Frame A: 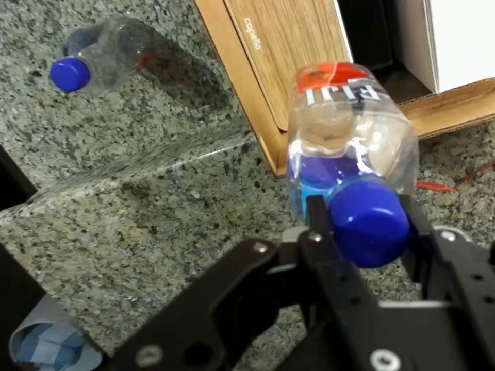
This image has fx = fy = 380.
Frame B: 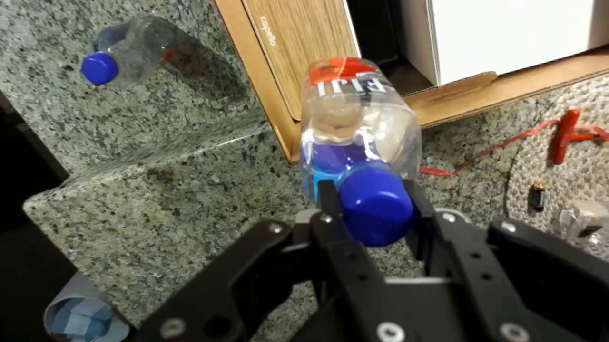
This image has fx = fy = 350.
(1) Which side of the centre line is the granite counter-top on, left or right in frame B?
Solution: left
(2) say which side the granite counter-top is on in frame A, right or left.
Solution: left
